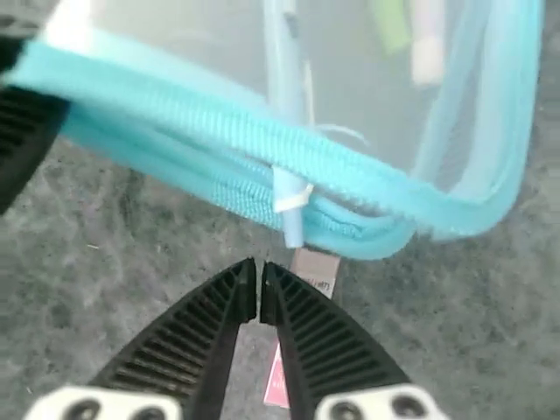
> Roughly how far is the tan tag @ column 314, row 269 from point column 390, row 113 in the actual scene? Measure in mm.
73 millimetres
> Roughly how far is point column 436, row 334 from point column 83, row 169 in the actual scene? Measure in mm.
162 millimetres
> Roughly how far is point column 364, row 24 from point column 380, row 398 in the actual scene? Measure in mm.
149 millimetres
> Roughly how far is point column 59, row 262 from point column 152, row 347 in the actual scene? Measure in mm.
93 millimetres
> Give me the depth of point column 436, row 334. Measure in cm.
16.9 centimetres
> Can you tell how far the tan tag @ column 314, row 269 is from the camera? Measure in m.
0.167 metres
